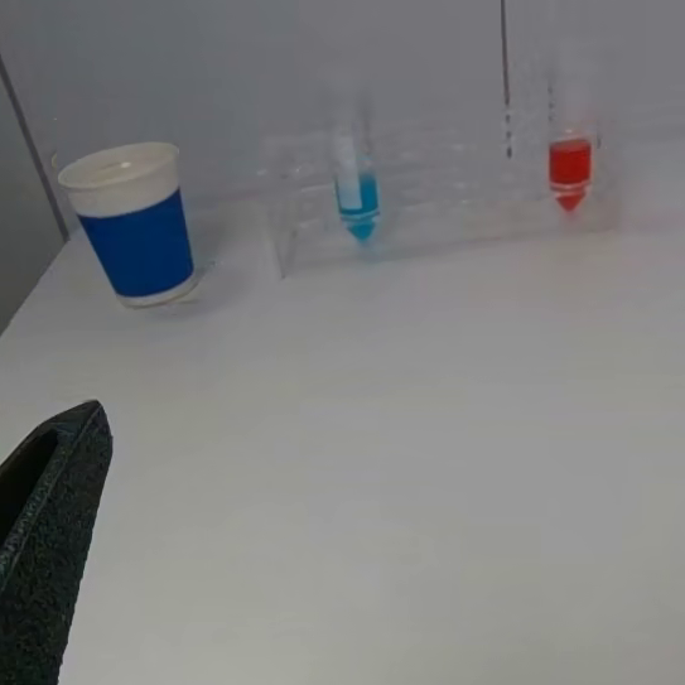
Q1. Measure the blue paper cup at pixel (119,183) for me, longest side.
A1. about 11.3 cm

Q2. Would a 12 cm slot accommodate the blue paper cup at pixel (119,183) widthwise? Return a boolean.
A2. true

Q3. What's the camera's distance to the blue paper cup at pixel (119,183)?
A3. about 50.8 cm

